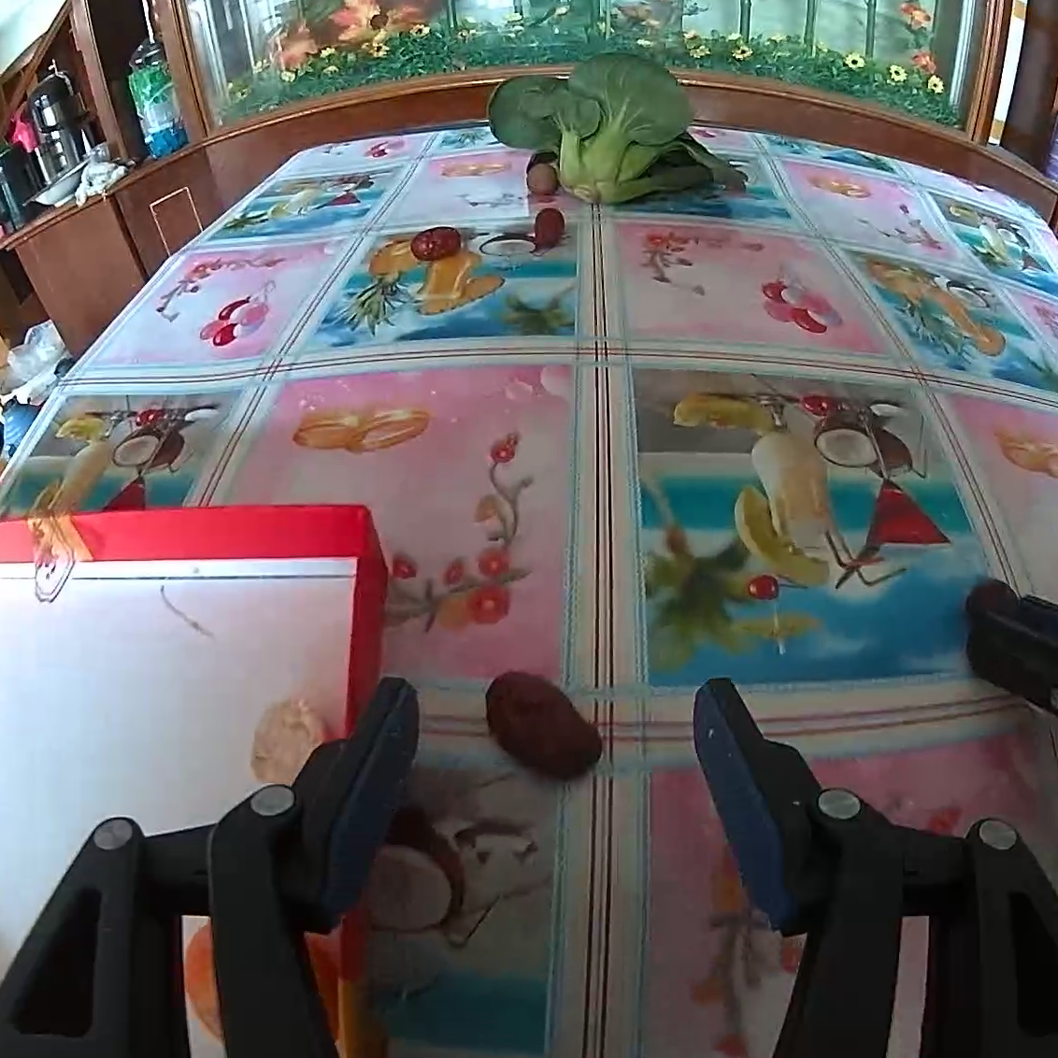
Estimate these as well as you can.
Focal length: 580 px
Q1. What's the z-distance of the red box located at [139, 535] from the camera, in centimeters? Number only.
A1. 14.4

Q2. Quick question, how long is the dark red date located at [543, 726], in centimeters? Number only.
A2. 3.0

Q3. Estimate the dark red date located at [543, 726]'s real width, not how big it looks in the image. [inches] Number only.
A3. 0.8

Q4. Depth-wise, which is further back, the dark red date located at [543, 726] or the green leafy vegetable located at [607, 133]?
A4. green leafy vegetable

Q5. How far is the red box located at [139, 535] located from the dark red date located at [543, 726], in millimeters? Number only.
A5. 134

